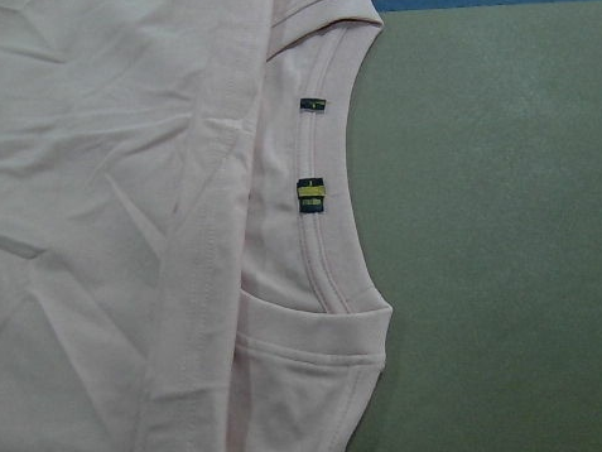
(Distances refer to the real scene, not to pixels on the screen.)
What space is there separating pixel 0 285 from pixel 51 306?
0.094 ft

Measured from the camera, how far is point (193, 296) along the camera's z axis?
0.252 meters

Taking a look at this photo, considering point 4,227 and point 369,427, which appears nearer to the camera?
point 369,427

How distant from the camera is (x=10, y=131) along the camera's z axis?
308 millimetres

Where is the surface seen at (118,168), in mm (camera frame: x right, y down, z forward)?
(-89, -28, 288)

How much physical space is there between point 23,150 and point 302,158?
0.470 ft

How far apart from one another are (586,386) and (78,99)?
0.274 meters

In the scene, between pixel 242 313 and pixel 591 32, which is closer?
pixel 242 313

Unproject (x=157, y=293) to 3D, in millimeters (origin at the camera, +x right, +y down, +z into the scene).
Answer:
(-63, 30, 256)

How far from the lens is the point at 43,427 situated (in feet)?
0.776

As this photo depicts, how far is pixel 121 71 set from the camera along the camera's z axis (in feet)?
1.034

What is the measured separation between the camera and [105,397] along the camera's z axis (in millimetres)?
239

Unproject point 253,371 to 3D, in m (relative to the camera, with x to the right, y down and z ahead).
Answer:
(-0.019, 0.059, 0.234)

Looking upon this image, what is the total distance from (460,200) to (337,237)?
57 mm

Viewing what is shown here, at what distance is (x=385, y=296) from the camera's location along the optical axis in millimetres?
242

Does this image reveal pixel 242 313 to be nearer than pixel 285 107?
Yes

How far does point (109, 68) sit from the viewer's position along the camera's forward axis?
317 mm

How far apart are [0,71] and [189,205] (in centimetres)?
14.9

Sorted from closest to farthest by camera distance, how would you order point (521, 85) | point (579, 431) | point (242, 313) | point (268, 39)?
1. point (579, 431)
2. point (242, 313)
3. point (521, 85)
4. point (268, 39)

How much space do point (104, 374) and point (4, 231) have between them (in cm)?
9.1

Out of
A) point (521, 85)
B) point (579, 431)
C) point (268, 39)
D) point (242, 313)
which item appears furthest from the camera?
point (268, 39)

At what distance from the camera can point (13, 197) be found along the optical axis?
289 mm

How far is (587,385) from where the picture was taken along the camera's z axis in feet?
0.707
